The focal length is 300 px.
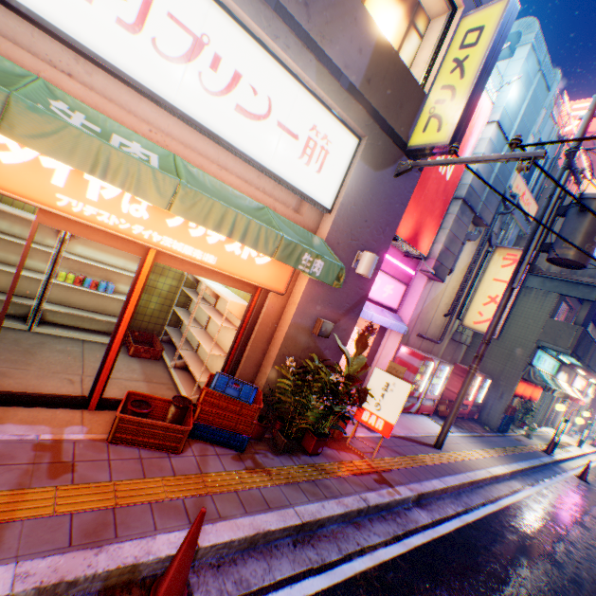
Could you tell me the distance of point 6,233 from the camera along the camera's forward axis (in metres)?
5.29

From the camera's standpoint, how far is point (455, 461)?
25.7 feet

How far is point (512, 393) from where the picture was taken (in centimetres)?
1336

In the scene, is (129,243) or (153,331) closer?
(129,243)

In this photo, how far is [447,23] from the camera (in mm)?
5497

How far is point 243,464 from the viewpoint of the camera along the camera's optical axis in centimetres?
437

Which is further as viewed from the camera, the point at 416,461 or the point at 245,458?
the point at 416,461

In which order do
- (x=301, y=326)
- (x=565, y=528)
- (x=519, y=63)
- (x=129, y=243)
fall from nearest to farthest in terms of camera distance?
(x=129, y=243), (x=301, y=326), (x=565, y=528), (x=519, y=63)

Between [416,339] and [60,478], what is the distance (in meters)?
10.4

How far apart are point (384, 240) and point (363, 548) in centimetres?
494

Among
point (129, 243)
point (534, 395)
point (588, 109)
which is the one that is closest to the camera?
point (129, 243)

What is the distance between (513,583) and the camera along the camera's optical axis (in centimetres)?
459

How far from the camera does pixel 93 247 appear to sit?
239 inches

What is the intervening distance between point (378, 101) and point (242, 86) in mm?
2368

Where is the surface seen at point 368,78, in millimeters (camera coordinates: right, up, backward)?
(1093, 3433, -4731)

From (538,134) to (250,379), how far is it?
13812mm

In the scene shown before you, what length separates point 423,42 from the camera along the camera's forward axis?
233 inches

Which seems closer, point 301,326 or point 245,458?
point 245,458

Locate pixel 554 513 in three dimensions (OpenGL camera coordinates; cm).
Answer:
(657, -551, -779)

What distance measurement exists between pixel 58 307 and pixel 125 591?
5108mm

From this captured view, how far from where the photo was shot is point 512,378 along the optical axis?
43.9 feet

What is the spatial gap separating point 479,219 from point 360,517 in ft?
32.1

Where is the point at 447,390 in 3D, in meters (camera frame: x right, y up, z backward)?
(6.41, -3.98, -13.02)
